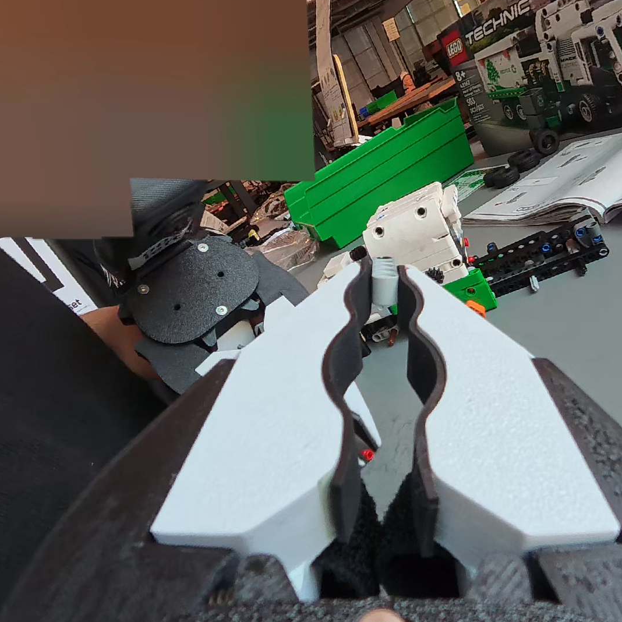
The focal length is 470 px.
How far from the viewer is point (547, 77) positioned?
1.732 feet

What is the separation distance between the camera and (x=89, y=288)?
81.4cm

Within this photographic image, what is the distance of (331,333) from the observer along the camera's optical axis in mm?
102

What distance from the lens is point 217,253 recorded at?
287 mm

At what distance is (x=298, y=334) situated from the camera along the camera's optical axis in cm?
10.4

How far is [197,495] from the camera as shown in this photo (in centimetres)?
7.2

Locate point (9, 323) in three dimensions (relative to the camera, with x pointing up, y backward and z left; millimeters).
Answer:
(-7, -298, 163)

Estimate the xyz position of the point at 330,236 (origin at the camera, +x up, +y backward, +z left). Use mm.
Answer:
(111, -708, -40)

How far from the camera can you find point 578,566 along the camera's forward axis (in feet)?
0.178

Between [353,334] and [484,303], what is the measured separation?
23.4 cm

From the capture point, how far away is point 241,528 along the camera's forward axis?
67 mm

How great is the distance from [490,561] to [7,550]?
0.280 metres

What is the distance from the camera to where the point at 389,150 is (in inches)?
27.01

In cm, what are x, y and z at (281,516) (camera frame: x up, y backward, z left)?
(-2.9, -6.7, 0.3)
